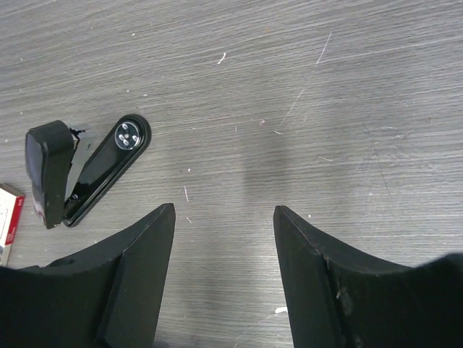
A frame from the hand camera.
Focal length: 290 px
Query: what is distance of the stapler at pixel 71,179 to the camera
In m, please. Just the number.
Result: 0.266
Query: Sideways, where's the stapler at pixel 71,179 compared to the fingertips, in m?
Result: left by 0.145
